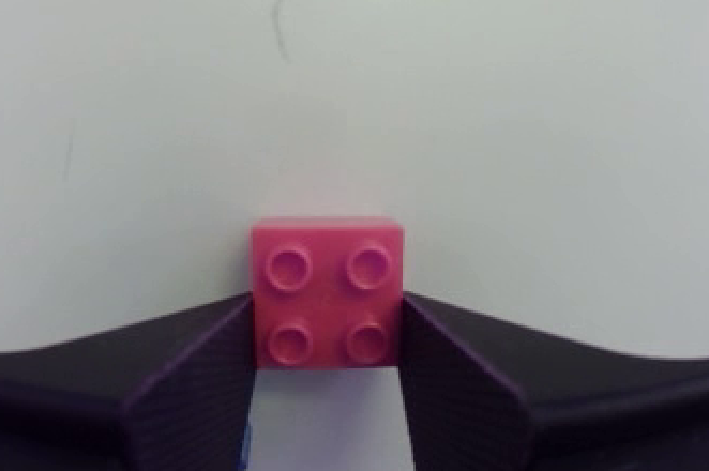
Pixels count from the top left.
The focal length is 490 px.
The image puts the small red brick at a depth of 98 mm.
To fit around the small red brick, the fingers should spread 31 mm.
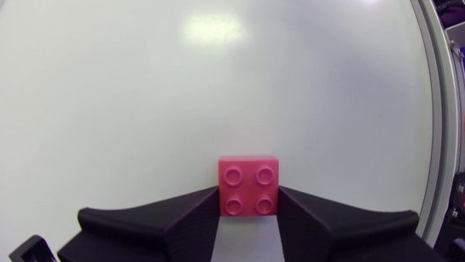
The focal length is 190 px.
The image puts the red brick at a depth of 98 mm.
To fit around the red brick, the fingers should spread 31 mm.
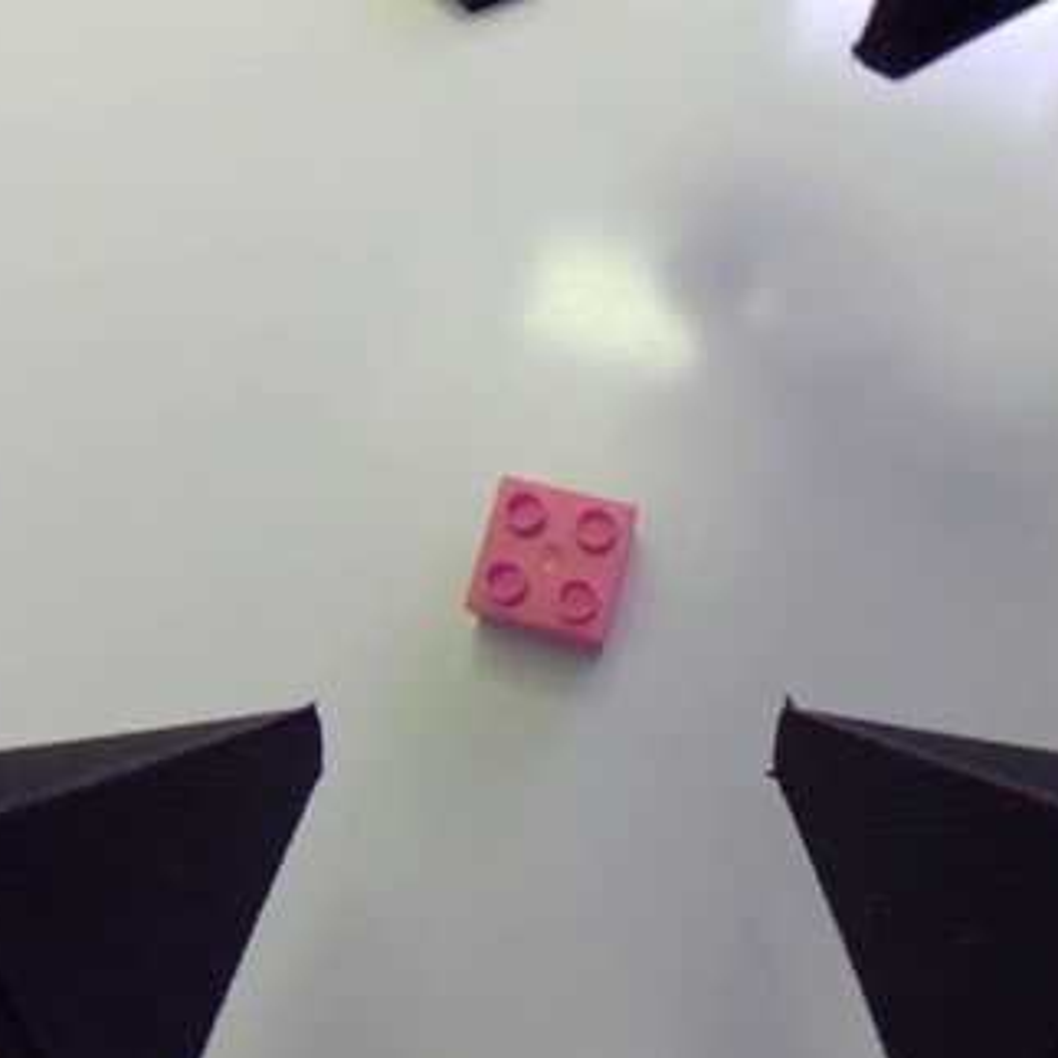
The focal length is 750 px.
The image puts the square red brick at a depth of 160 mm.
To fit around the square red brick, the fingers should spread 31 mm.
